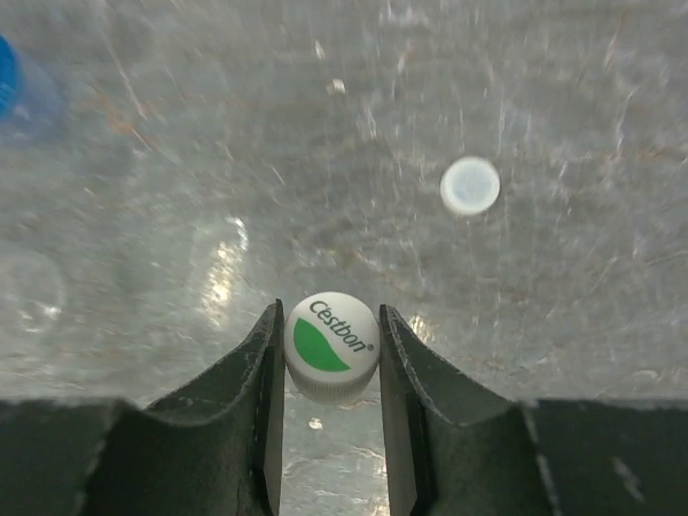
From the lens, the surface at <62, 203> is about 27.5 centimetres away.
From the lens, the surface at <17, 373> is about 27.3 centimetres away.
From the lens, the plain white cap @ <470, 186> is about 25.4 centimetres away.
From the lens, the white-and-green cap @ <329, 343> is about 11.5 centimetres away.
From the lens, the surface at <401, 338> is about 10.7 centimetres away.
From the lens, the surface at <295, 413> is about 6.8 centimetres away.
